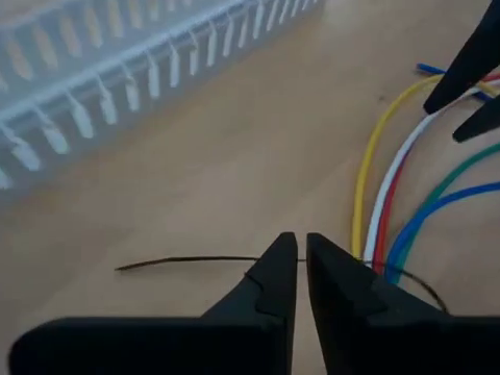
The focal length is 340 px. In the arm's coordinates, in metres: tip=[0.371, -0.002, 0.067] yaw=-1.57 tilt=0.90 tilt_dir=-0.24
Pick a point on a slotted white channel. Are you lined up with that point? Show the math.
Slotted white channel: pixel (38, 118)
Spot straight below the gripper: (256, 292)
Error right in the image ≈ -0.105 m
Error up in the image ≈ 0.060 m
Image right, in the arm's axes = (cos(yaw), sin(yaw)) = (cos(-1.57), sin(-1.57)) = (0.001, -1.000)
Image up, in the arm's axes = (-sin(yaw), cos(yaw)) = (1.000, 0.001)
Move = error right × image right + error up × image up = -0.105 × (0.001, -1.000) + 0.060 × (1.000, 0.001) = (0.060, 0.105) m
New position = tip + move = (0.371, -0.002) + (0.060, 0.105) = (0.431, 0.103) m
Distance to move = √(0.060² + 0.105²) = 0.121 m
Lined up (within 0.02 m)? 0.121 ≥ 0.02, so no
